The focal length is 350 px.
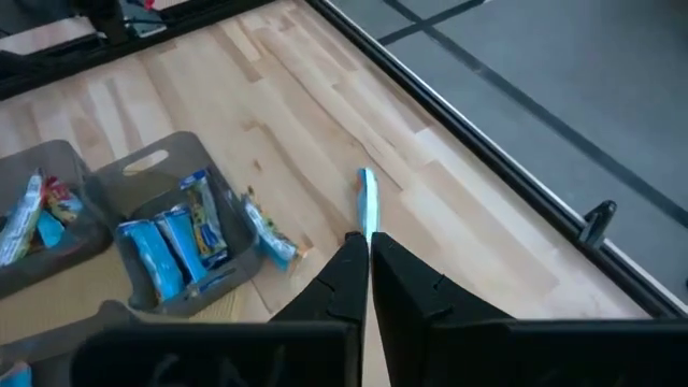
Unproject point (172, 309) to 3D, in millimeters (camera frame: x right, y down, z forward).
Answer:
(-174, 121, 358)

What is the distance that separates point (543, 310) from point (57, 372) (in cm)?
53.4

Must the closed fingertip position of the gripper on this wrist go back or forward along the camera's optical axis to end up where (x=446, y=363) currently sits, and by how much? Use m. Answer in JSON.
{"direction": "back", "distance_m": 0.055}

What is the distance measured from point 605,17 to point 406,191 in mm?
2505

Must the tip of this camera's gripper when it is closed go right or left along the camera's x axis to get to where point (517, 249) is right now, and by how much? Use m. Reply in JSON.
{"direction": "right", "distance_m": 0.210}

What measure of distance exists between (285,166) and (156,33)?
400mm

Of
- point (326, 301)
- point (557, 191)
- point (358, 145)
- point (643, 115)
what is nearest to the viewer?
point (326, 301)

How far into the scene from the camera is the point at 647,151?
158.4 cm

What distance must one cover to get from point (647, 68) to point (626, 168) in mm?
795

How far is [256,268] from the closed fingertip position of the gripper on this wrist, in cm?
33.2

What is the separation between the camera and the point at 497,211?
467 mm

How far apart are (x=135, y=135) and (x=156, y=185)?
0.132 m

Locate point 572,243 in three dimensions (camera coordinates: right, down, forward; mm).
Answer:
(291, 66, 439)

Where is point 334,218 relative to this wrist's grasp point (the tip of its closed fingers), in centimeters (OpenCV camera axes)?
(-2.0, 1.7, 35.6)

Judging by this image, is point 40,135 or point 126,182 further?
point 40,135

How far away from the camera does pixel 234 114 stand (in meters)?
0.566

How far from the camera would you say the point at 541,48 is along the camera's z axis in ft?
6.550

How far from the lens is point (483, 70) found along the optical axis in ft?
6.227

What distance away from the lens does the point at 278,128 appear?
0.550 m

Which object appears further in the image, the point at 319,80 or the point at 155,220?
the point at 319,80

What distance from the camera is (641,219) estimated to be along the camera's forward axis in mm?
1389

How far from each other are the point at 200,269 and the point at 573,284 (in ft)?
1.430

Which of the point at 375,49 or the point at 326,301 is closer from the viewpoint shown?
the point at 326,301

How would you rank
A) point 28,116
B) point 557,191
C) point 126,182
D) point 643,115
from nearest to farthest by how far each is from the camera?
point 126,182 → point 28,116 → point 557,191 → point 643,115

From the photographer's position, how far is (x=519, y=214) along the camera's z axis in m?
0.463

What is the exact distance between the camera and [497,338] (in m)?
0.041

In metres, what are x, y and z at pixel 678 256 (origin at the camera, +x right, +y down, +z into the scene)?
(1.265, 0.244, 1.302)
